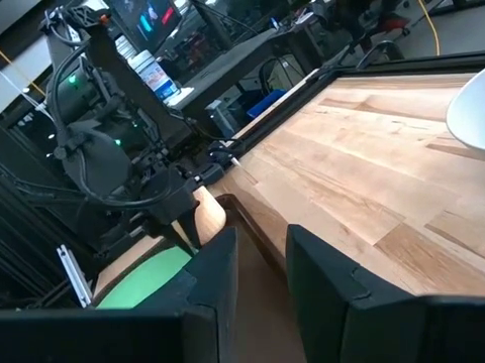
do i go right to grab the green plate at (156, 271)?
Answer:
Nope
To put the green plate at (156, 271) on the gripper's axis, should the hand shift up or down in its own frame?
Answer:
down
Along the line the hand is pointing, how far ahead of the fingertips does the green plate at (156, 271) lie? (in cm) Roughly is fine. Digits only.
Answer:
34
